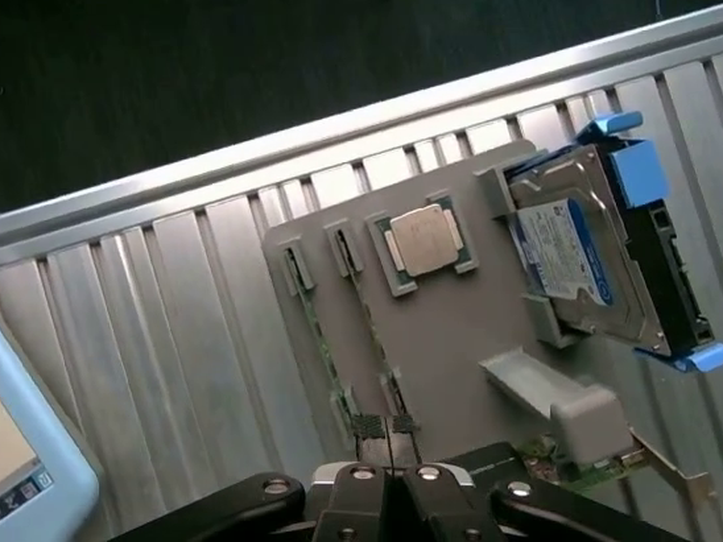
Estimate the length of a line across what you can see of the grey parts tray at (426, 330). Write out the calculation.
True size ≈ 17.2 cm
Opposite edges: (302, 368), (527, 288)
Size in pixels = sqrt((527 - 302)^2 + (368 - 288)^2) = 239 px
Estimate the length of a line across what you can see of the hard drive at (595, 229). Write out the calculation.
True size ≈ 10.0 cm
Opposite edges: (571, 148), (629, 341)
Size in pixels = sqrt((629 - 571)^2 + (341 - 148)^2) = 202 px
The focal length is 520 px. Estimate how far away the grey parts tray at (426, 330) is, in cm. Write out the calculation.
Depth = focal length * true size / size in pixels = 520 * 17.2 / 239 = 37.4 cm
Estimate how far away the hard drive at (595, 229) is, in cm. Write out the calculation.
Depth = focal length * true size / size in pixels = 520 * 10.0 / 202 = 25.7 cm
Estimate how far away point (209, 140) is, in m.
1.22
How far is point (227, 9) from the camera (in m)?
1.25
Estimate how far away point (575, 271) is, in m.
0.29
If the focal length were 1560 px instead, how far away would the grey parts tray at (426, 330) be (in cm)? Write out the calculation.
Depth = focal length * true size / size in pixels = 1560 * 17.2 / 239 = 112.3 cm
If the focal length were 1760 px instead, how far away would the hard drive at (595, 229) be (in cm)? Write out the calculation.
Depth = focal length * true size / size in pixels = 1760 * 10.0 / 202 = 87.1 cm
